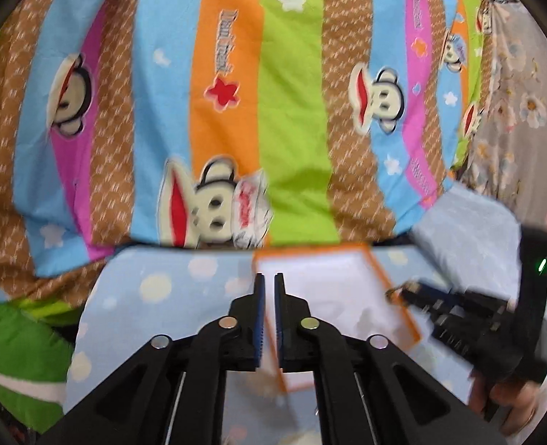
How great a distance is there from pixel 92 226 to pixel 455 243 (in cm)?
81.7

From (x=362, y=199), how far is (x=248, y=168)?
0.257 m

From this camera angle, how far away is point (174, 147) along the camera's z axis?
12.77 inches

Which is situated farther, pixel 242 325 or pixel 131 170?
pixel 131 170

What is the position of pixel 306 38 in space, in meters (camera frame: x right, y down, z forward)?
(0.075, -0.405, 0.363)

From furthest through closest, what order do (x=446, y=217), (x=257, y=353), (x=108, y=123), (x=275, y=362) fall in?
1. (x=446, y=217)
2. (x=108, y=123)
3. (x=275, y=362)
4. (x=257, y=353)

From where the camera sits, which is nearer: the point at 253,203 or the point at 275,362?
the point at 275,362

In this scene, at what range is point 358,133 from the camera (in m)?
0.472

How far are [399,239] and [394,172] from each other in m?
0.173

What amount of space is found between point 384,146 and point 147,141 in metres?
0.540

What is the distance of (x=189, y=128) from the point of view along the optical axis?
1.104ft

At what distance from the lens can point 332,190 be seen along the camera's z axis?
462 millimetres

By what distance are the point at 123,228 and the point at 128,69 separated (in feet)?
0.997

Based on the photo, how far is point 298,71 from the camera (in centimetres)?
38.9

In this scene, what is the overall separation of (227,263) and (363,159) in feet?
1.206

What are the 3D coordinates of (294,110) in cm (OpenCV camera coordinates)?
(4.4, -22.7, 41.0)

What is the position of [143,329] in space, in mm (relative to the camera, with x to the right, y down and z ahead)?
(-169, 139, 228)

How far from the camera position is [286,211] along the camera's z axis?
0.444m

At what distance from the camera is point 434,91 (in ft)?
1.714

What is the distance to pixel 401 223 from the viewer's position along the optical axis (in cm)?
45.3

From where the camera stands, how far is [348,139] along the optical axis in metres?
0.463

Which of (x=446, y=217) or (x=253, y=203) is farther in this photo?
(x=446, y=217)

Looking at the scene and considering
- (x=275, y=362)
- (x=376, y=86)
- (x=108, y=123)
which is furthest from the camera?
(x=376, y=86)
